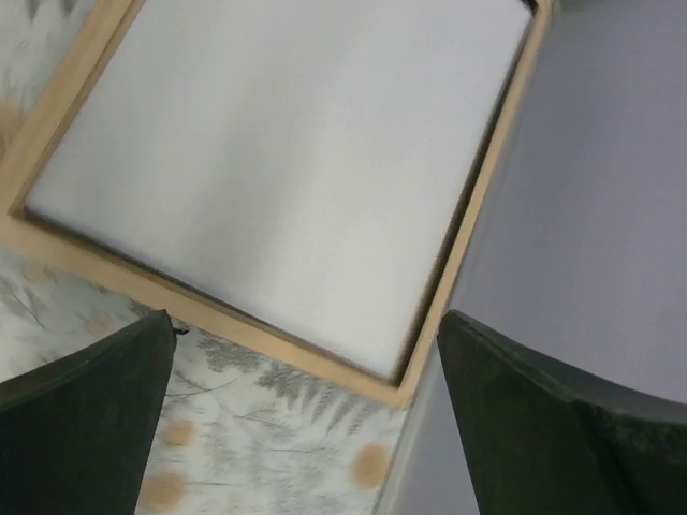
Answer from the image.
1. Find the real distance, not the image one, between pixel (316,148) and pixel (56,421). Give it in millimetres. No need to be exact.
About 302 millimeters.
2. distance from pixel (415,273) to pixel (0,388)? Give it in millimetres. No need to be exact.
About 358 millimeters.
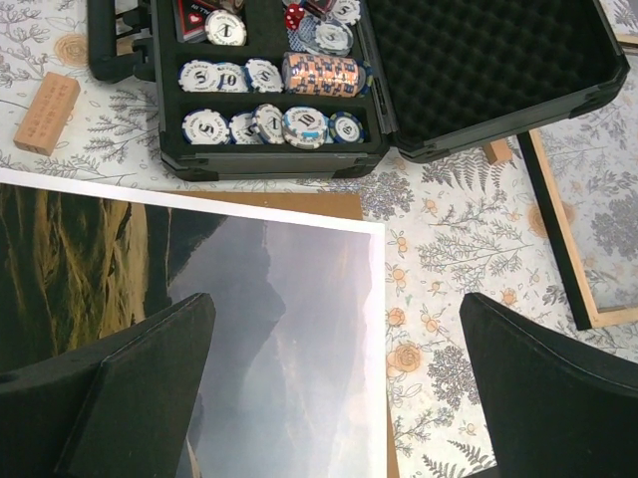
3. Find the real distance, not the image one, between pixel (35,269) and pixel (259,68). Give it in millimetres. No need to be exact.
About 256 millimeters.
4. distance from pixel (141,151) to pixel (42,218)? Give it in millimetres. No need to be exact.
About 99 millimeters.
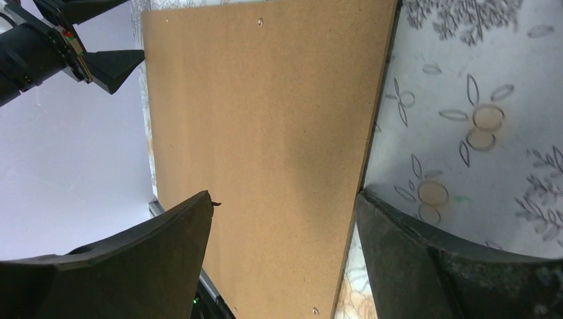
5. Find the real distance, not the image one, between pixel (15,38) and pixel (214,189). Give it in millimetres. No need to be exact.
About 269 millimeters.
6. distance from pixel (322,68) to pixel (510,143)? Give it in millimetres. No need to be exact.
About 92 millimeters.
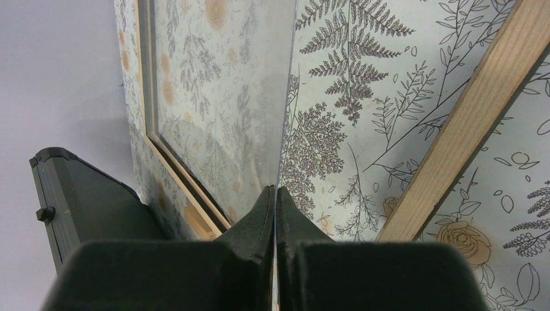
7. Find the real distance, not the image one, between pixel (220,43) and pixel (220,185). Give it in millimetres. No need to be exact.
About 170 millimeters.
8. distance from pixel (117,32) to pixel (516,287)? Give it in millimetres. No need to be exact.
About 656 millimeters.
